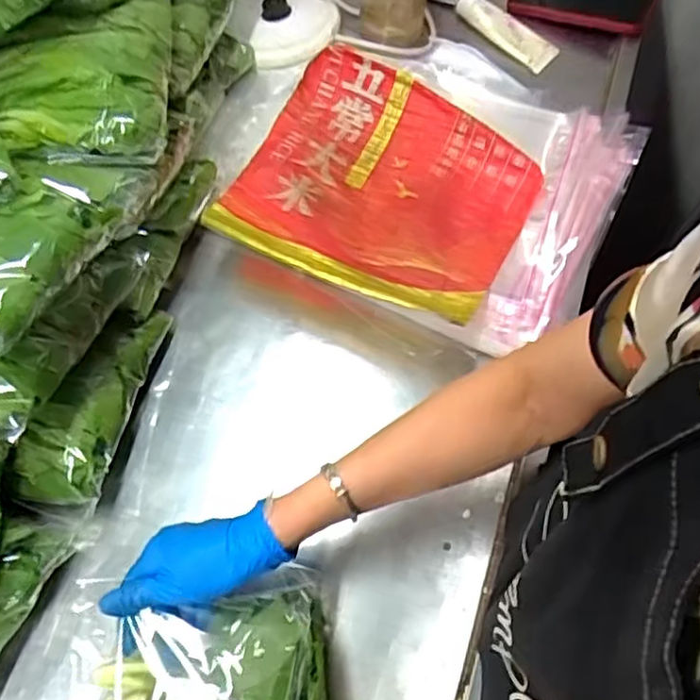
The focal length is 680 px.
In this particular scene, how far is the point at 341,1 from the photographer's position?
920 millimetres

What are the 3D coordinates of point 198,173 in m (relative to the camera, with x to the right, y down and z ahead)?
(-0.161, -0.187, 0.730)

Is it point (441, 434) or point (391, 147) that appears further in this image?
point (391, 147)

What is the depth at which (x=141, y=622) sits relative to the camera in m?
0.478

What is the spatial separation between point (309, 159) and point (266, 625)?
0.468 m

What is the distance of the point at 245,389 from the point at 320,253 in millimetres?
149

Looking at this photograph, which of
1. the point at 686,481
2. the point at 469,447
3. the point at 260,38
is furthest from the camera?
the point at 260,38

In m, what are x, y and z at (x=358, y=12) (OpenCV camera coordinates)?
(0.010, -0.438, 0.899)

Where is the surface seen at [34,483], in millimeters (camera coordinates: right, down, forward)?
(-265, 113, 570)

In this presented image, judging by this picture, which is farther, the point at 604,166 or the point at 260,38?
the point at 260,38

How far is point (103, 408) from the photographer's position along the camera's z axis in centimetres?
59.8

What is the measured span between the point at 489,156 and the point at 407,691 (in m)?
0.513

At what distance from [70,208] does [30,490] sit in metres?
0.238

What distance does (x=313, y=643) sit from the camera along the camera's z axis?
496 millimetres

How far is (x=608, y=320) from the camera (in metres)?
0.374

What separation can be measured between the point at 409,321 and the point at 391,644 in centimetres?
29.5

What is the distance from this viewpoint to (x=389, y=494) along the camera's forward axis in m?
0.481

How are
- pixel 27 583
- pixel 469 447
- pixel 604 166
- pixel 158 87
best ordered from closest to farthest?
pixel 469 447 → pixel 27 583 → pixel 158 87 → pixel 604 166

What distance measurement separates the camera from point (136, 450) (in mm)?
648

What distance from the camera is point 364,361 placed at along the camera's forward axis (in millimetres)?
677

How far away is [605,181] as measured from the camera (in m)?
0.692

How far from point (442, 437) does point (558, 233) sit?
0.315 meters

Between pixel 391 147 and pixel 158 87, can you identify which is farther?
pixel 391 147
